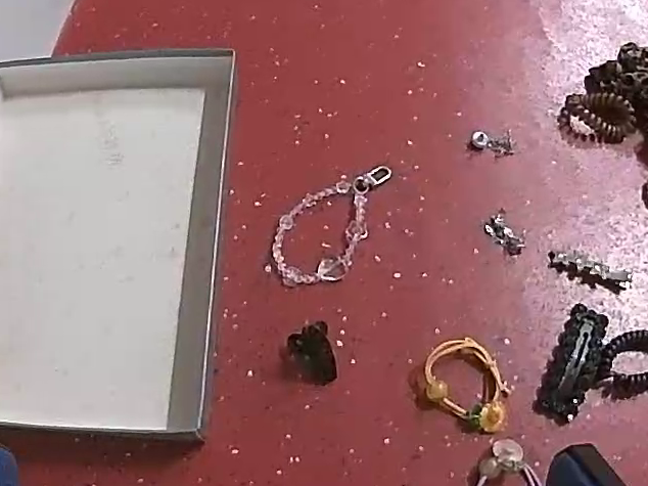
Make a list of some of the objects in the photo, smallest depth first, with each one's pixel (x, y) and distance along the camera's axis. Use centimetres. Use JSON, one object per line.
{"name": "yellow hair tie", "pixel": [489, 415], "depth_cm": 36.1}
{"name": "black hair clip", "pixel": [311, 347], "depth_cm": 37.2}
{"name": "black hair clip", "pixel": [573, 368], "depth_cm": 37.2}
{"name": "silver hair clip", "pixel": [579, 265], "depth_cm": 40.3}

